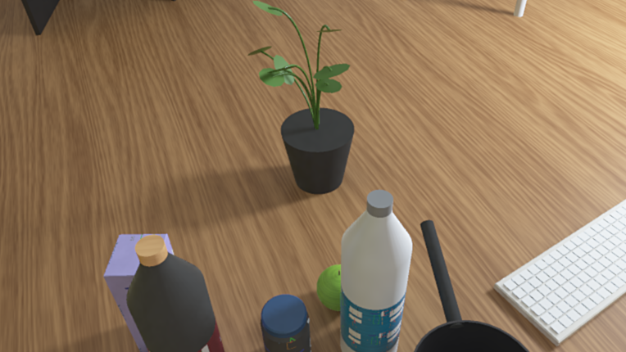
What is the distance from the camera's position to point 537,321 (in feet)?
2.62

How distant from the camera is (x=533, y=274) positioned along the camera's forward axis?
86.3cm

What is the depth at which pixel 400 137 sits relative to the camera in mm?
1174

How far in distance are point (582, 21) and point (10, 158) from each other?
161.8 centimetres

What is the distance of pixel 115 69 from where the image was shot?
4.711 feet

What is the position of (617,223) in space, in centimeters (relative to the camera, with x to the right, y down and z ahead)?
(56.1, 8.8, 93.8)

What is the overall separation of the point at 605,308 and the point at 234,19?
4.285ft

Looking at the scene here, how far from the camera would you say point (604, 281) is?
84.5cm

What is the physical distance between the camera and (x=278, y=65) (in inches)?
36.90

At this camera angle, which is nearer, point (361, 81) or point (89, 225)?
point (89, 225)

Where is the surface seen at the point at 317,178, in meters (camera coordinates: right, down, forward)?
(0.009, 0.006, 1.005)

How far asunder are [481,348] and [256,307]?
0.35 metres

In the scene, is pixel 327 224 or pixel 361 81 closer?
pixel 327 224

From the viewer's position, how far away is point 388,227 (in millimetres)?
599

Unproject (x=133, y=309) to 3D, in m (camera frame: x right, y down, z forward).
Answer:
(-0.197, 0.146, 0.577)

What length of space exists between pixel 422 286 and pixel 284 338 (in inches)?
11.25

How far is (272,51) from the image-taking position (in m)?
1.49

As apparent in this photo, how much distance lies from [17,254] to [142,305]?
0.52 m

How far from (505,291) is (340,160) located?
0.37 metres

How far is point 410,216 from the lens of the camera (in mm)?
992
